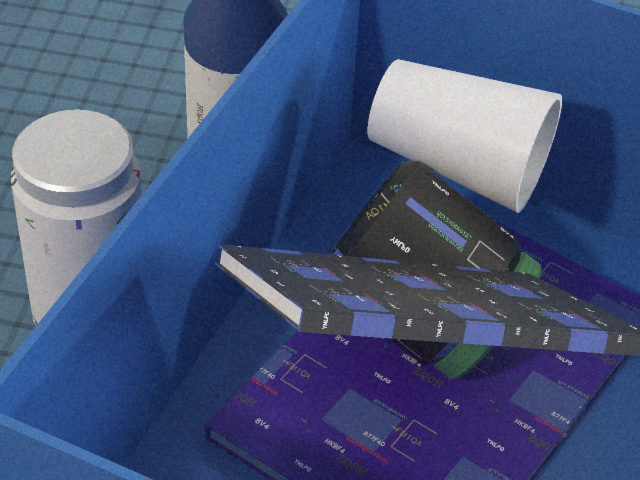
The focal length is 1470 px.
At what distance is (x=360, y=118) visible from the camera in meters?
0.972

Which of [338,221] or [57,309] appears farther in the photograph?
[338,221]

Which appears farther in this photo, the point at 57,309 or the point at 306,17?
the point at 306,17

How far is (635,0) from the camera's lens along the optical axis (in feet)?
3.649

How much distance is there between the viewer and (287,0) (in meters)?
1.096

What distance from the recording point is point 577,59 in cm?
86.2

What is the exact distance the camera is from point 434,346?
2.582ft

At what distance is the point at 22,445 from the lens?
2.032ft

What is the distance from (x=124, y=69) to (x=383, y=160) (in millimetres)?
200

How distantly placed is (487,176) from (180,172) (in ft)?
0.558

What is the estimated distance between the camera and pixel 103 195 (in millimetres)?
770

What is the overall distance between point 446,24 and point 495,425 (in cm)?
24.4

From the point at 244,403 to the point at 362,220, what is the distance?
0.127 m

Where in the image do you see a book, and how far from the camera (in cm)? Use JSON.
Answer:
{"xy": [424, 302], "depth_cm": 66.0}

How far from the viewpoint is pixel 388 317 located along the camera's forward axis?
0.622 m

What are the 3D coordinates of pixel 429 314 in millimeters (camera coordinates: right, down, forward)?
(47, 32, 637)

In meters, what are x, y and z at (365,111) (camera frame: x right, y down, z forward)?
(0.030, -0.084, 0.966)

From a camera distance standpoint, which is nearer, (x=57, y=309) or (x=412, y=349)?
(x=57, y=309)
